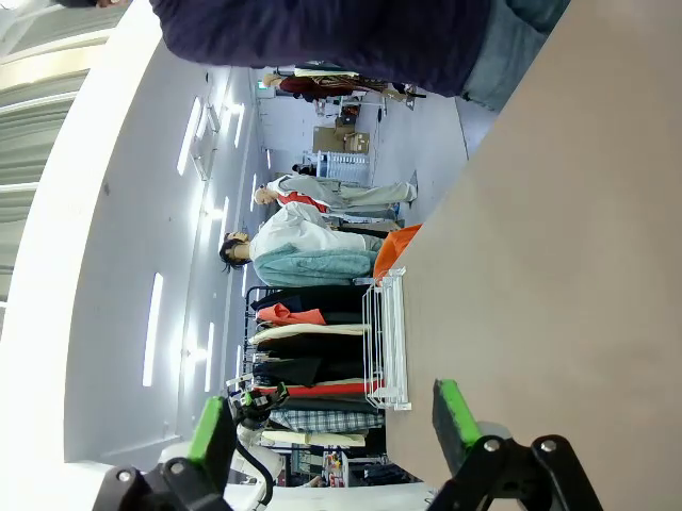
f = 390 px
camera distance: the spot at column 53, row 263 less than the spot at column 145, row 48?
Yep.
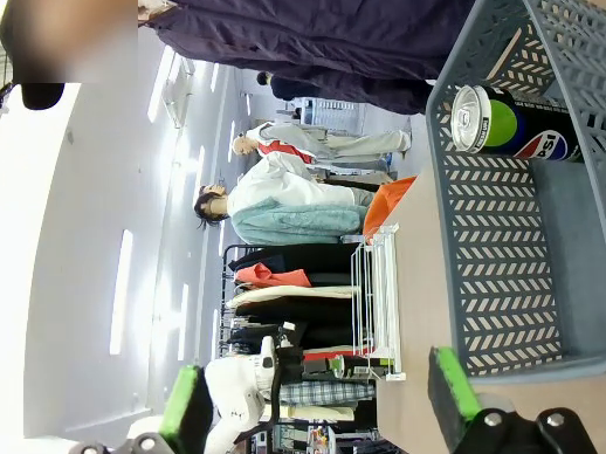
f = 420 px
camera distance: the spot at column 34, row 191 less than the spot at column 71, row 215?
Yep.
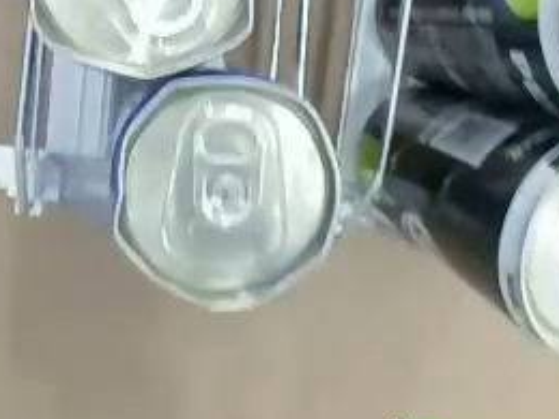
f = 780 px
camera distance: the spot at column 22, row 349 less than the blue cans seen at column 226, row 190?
Nope.
